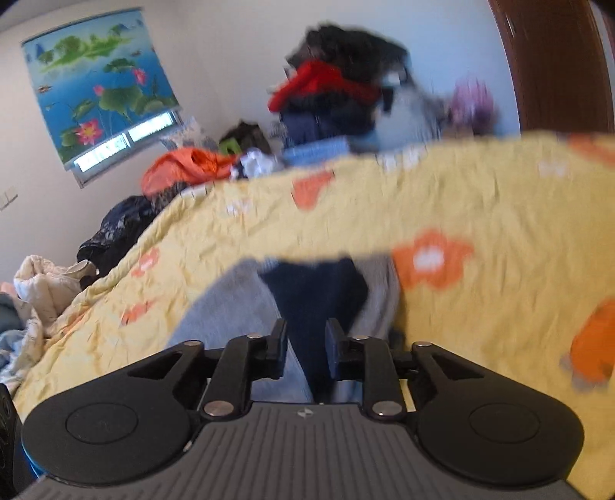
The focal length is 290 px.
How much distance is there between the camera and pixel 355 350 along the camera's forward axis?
0.092 metres

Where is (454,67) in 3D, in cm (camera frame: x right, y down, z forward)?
(105.1, -132.0, 146.0)

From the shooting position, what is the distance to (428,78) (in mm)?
1614

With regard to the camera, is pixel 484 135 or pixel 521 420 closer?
pixel 521 420

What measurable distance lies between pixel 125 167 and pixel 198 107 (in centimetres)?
96.9

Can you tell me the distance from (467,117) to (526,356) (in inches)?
69.95

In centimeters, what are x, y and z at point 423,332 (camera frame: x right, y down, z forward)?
(9.5, 6.0, 20.9)

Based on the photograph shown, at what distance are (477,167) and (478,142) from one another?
0.400 feet

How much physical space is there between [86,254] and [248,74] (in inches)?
87.65

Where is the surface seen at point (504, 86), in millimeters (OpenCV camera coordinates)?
(1398, -1187, 1349)

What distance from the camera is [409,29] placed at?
1424 mm

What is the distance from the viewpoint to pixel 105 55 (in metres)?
1.506

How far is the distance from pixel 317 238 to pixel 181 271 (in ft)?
0.827

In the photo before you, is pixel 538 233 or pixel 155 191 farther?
pixel 155 191

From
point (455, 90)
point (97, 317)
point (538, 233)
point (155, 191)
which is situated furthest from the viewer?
point (455, 90)

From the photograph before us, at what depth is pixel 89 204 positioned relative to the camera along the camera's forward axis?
1671 millimetres

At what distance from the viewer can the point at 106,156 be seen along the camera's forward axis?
173.2 cm

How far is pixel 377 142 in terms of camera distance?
1.525 meters

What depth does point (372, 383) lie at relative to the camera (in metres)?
0.066

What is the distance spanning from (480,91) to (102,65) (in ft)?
9.282

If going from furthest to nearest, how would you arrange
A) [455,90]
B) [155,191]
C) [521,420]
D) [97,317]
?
[455,90], [155,191], [97,317], [521,420]

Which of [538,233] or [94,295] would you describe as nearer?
[538,233]

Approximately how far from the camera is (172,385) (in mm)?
62
